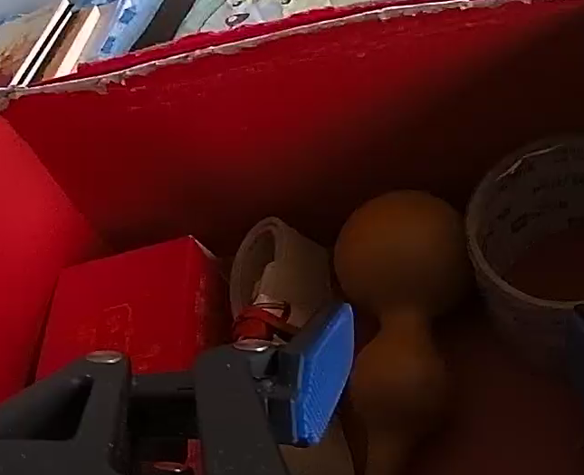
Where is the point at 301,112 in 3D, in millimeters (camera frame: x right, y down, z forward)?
(3, -49, 267)

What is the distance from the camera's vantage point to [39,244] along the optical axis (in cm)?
31.5

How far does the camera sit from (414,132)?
265mm

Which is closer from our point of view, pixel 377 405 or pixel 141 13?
pixel 377 405

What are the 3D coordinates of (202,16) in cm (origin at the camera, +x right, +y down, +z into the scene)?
(-8.0, -17.9, 54.0)

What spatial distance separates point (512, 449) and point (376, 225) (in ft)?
0.334

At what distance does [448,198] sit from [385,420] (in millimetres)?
105

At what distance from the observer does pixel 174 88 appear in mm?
266

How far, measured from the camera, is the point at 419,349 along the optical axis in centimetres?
24.6

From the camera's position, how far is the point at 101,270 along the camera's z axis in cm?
31.7

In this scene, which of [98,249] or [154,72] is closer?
[154,72]

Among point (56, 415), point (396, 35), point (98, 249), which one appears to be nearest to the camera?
point (56, 415)

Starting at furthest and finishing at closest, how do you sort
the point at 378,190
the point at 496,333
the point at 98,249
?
the point at 98,249
the point at 378,190
the point at 496,333

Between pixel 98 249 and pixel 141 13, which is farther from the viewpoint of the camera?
pixel 141 13

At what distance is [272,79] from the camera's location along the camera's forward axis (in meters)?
0.254

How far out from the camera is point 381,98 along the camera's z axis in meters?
0.254

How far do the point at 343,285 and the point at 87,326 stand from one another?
0.393 ft

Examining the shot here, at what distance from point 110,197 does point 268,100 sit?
0.112m

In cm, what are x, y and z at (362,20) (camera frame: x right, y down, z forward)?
(2.3, -7.5, 22.6)

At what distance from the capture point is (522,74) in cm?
23.3

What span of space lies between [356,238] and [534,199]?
0.077m

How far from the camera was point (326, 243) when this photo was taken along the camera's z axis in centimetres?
33.2
